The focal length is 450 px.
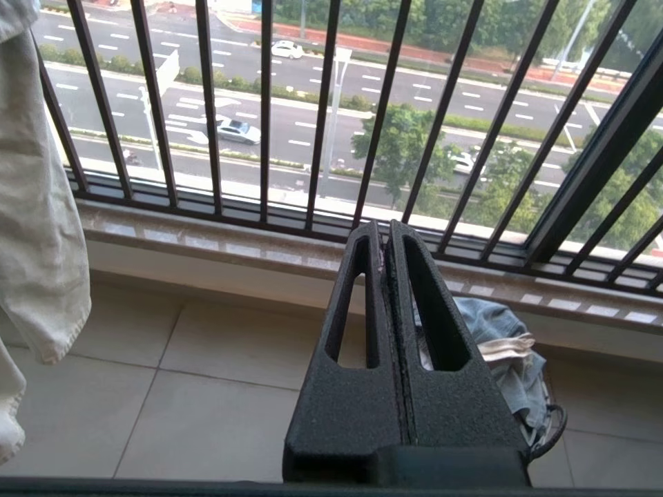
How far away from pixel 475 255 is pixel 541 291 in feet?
0.769

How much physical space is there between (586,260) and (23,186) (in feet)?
4.888

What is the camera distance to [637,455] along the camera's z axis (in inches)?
52.51

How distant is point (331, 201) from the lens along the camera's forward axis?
4.572 ft

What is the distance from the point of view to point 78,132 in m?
1.278

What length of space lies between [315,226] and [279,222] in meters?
0.112

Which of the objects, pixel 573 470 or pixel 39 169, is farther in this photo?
pixel 573 470

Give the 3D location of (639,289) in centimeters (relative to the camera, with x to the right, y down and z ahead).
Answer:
(99.2, 13.2, 140.9)

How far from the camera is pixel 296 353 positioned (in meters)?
1.387

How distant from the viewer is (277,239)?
141.8cm

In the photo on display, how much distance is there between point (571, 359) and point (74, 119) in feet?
5.616

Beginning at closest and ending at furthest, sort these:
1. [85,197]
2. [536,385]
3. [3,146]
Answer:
[3,146], [536,385], [85,197]

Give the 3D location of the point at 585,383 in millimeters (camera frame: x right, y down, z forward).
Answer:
(852, 452, 1468)

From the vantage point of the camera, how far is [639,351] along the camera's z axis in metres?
1.455

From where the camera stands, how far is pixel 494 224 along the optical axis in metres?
1.391

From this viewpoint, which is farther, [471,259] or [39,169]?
[471,259]

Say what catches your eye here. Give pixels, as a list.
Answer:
- tiled floor (211, 386)

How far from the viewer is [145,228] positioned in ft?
4.514
